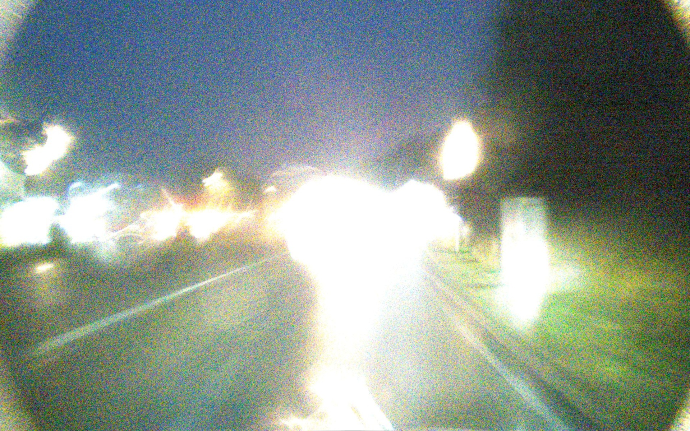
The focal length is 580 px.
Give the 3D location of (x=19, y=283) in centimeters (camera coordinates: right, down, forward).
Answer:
(-656, 135, 1149)

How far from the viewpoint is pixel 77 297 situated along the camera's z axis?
9.82 meters

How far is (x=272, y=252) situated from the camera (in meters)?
21.5

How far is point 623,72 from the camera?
46.0 ft

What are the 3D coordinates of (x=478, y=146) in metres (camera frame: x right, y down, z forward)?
(4.62, -2.28, 20.93)

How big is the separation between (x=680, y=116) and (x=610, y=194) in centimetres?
315

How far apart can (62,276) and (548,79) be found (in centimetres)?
1366

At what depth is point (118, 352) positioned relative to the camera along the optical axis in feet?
20.4

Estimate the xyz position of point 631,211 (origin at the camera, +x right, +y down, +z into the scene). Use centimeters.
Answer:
(543, -1, 1120)

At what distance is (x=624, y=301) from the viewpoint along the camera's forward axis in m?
8.59

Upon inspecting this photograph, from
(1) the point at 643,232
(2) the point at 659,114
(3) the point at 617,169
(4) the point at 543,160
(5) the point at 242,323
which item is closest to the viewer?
(5) the point at 242,323

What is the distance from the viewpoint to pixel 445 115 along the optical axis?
68.9 ft

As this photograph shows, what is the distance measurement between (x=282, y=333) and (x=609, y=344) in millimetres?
4065

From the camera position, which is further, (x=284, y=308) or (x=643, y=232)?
(x=643, y=232)

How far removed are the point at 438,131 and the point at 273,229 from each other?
18401mm

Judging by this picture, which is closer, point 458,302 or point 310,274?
point 458,302

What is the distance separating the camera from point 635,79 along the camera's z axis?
43.6ft

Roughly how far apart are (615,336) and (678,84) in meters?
7.18

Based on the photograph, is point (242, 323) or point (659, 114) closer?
point (242, 323)

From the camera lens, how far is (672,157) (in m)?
12.5

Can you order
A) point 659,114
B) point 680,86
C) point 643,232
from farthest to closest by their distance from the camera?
point 659,114 → point 680,86 → point 643,232

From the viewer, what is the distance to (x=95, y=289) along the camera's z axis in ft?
35.8

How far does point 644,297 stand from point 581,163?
25.1ft
